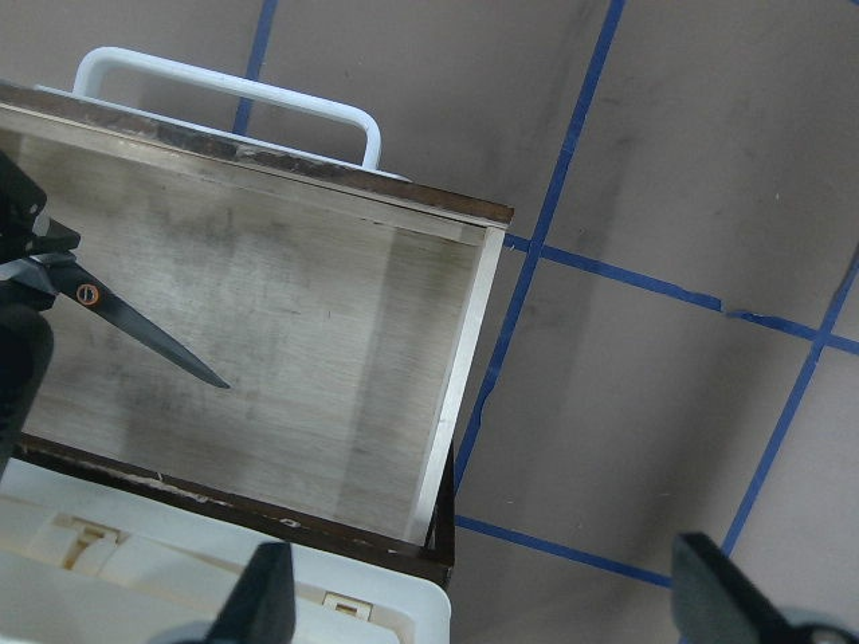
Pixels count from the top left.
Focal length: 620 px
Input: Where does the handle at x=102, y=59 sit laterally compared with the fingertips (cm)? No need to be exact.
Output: Left 19 cm.
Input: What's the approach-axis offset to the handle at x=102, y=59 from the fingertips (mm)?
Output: 183 mm.
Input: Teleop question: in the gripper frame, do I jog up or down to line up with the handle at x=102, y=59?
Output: Up.
